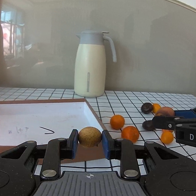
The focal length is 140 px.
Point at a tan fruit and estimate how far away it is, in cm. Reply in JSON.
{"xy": [89, 137], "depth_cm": 13.8}
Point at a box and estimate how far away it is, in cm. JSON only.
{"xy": [25, 119], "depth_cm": 36.4}
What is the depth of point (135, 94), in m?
0.656
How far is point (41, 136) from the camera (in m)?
0.306
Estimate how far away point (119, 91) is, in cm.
67.9
